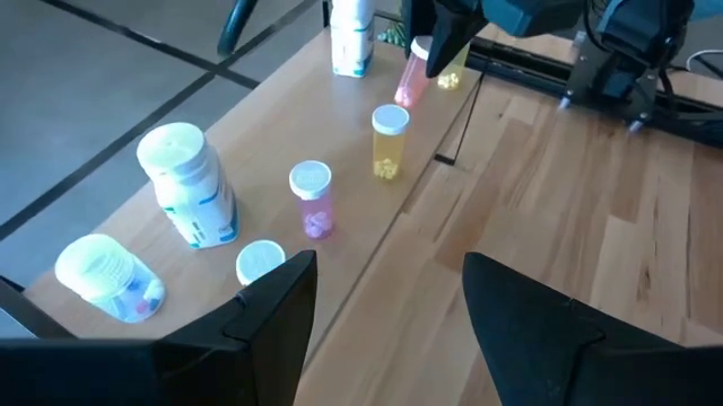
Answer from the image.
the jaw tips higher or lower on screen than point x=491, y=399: Higher.
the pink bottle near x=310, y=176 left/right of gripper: Left.
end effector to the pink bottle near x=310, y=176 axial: 13.0 cm.
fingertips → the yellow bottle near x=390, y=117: 17.8 cm.
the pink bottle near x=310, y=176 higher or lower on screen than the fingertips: Higher.
